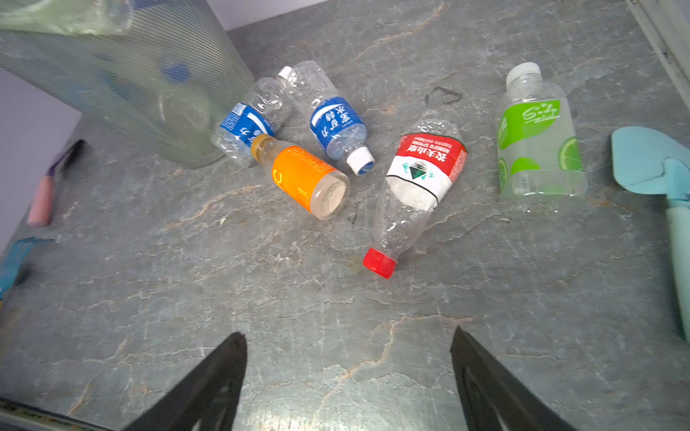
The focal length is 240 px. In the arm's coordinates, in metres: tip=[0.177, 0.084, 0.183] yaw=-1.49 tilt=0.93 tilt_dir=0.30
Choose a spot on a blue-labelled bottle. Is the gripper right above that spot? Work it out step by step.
Blue-labelled bottle: at (336, 124)
Going straight down, the gripper lands at: (394, 333)
Gap right in the image ≈ -0.045 m
Gap up in the image ≈ 0.216 m
Image right, in the arm's axes = (cos(yaw), sin(yaw)) = (cos(-1.49), sin(-1.49)) = (0.081, -0.997)
Image up, in the arm's axes = (-sin(yaw), cos(yaw)) = (0.997, 0.081)
Move = gap right · image right + gap up · image up = -0.045 · (0.081, -0.997) + 0.216 · (0.997, 0.081) = (0.212, 0.062) m
Goal = tip + move = (0.177, 0.084) + (0.212, 0.062) = (0.389, 0.146) m
Distance to move = √(0.212² + 0.062²) = 0.221 m
Lined up (within 0.02 m)? 0.221 ≥ 0.02, so no
